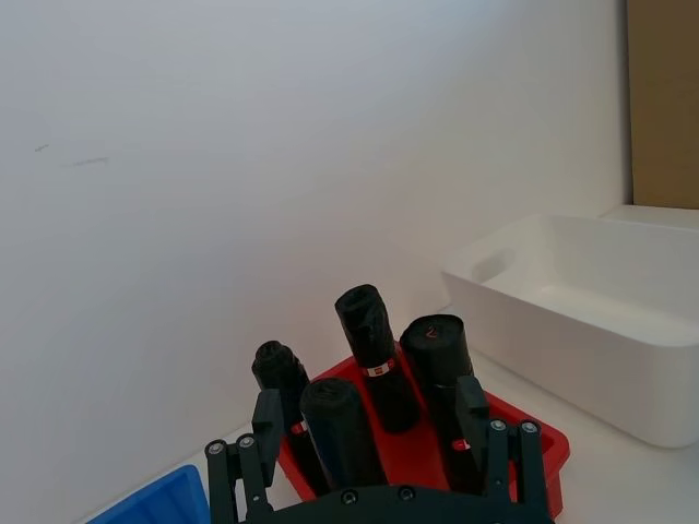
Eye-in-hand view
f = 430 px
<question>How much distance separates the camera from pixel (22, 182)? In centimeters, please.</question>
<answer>39.0 centimeters.</answer>
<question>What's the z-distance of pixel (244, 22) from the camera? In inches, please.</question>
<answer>18.0 inches.</answer>
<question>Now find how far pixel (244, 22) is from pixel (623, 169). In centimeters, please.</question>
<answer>74.8 centimeters.</answer>
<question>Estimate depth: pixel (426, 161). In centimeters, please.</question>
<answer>60.2 centimeters.</answer>
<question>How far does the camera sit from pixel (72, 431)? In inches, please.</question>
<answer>17.5 inches.</answer>
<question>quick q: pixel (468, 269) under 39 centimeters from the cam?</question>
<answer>Nope.</answer>
